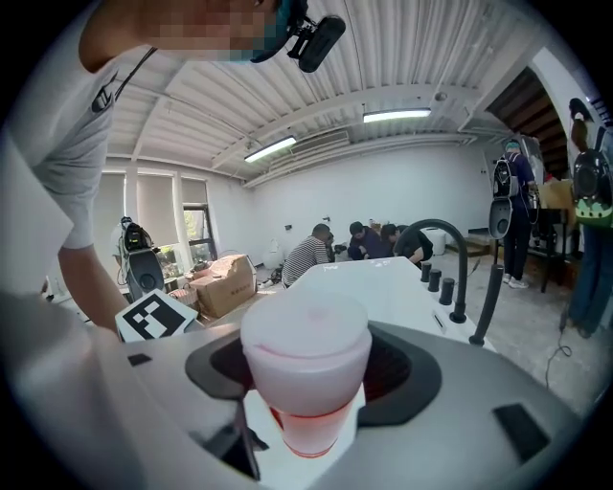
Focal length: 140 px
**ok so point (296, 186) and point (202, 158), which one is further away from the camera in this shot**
point (296, 186)

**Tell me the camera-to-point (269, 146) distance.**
242 cm

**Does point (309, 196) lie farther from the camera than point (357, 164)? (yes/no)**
yes

